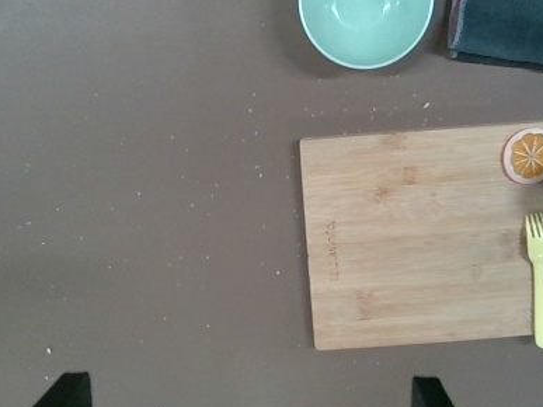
[request] Of the spot at pixel (500, 202) and the spot at pixel (70, 345), which sits deeper in the scene?
[reply] the spot at pixel (70, 345)
[request] The spot at pixel (132, 236) — depth? Answer in mm.
[reply] 598 mm
[request] whether the spot at pixel (103, 372) is farther from the viewer than the spot at pixel (73, 35)
True or false?
[reply] true
[request] For this image, determine the depth of the spot at pixel (324, 37). Answer in mm.
[reply] 507 mm
[request] Depth to the spot at pixel (334, 381), please. Answer in mm.
[reply] 632 mm
[request] Distance of the spot at pixel (334, 381) relative to the spot at pixel (324, 37)? Answer in mm.
[reply] 385 mm
